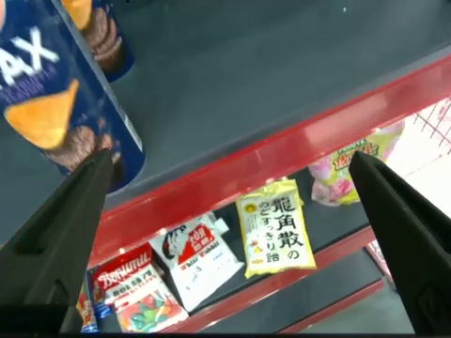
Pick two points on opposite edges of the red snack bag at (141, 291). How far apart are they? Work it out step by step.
Physical span ≈ 10.1 cm
Endpoints: (114, 307), (162, 281)
Span in pixels = √((162 - 114)² + (307 - 281)²) = 55 px
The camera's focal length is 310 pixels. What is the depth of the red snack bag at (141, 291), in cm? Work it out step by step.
Depth = focal length × physical span / span in pixels = 310 × 10.1 / 55 = 56.9 cm
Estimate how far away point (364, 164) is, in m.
0.118
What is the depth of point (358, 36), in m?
0.291
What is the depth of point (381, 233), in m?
0.106
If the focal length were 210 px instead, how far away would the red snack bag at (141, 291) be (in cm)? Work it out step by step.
Depth = focal length × physical span / span in pixels = 210 × 10.1 / 55 = 38.6 cm
